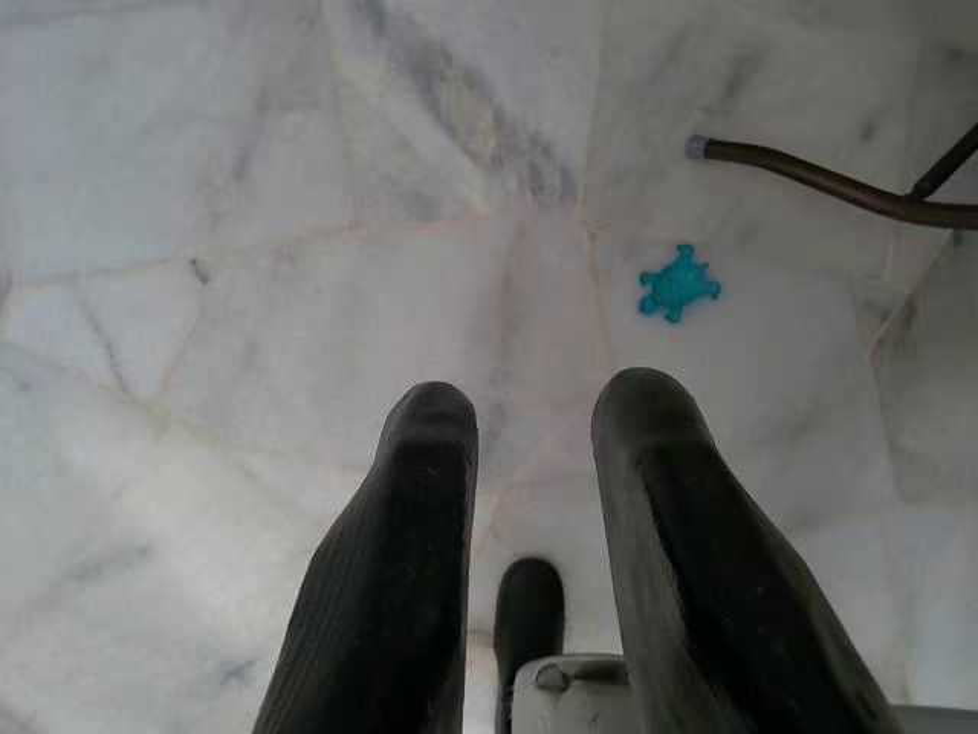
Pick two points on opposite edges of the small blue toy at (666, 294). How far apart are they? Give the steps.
Actual span ≈ 9.1 cm
Edges: (643, 312), (708, 264)
Span in the image = √((708 − 643)² + (312 − 264)²) = 81 px
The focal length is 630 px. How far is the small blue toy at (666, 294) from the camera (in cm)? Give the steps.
Distance from the camera = focal length × actual span / span in the image = 630 × 9.1 / 81 = 70.8 cm
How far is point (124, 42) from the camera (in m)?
0.713
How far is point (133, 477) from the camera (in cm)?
65.2
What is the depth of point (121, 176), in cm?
69.1
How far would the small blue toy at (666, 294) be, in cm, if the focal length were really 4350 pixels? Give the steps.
Distance from the camera = focal length × actual span / span in the image = 4350 × 9.1 / 81 = 488.7 cm
